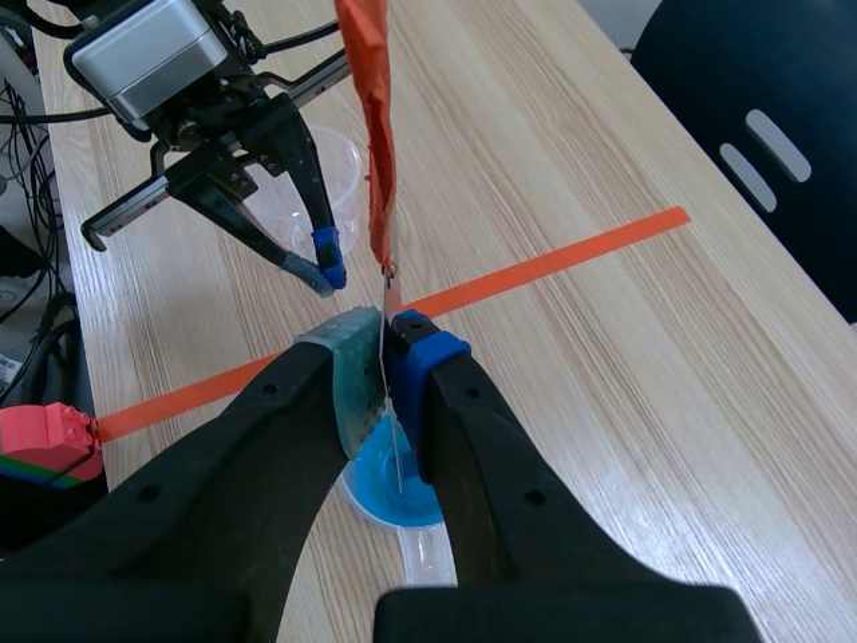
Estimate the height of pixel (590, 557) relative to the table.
Its height is 0.338 m.

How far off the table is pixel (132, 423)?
It's 0.000 m up.

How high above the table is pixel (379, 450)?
Its height is 0.018 m.

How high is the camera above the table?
The camera is at 0.402 m.

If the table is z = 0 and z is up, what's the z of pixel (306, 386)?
Its height is 0.314 m.

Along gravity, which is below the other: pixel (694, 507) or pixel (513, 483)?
It's pixel (694, 507).

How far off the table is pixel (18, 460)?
It's 0.034 m up.

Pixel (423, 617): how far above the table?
It's 0.351 m up.

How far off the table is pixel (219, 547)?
Its height is 0.325 m.

